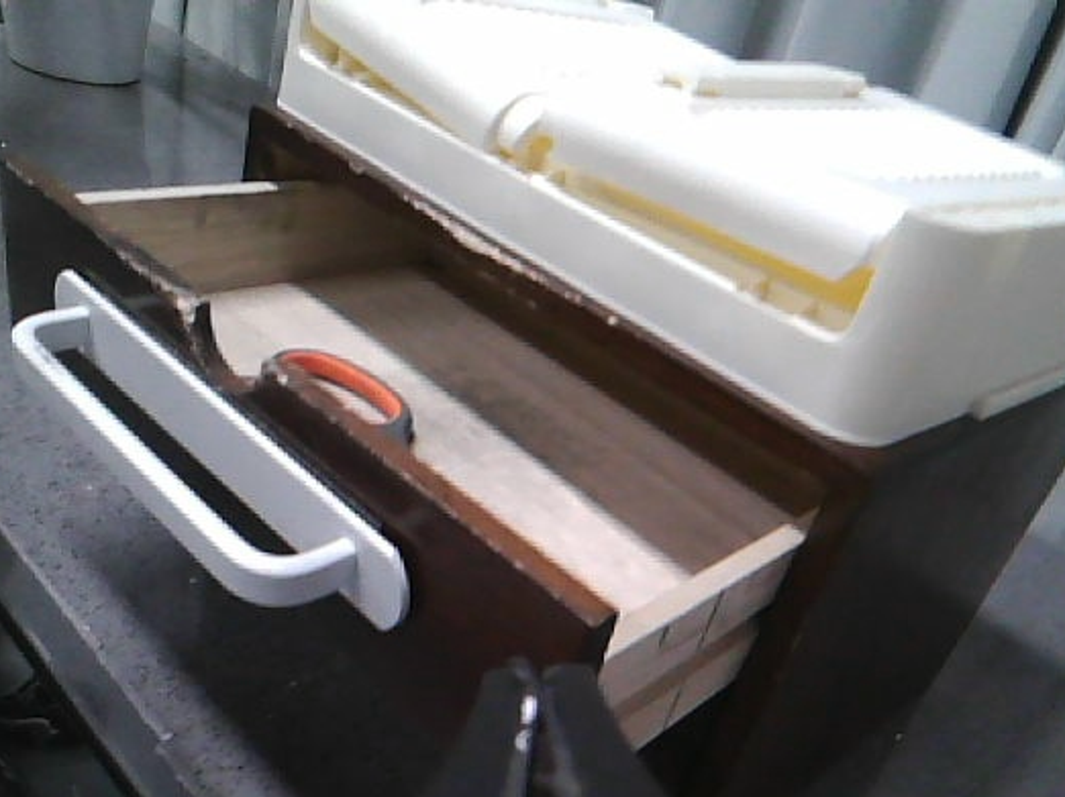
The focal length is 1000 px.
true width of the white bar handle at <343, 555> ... 3.9 centimeters
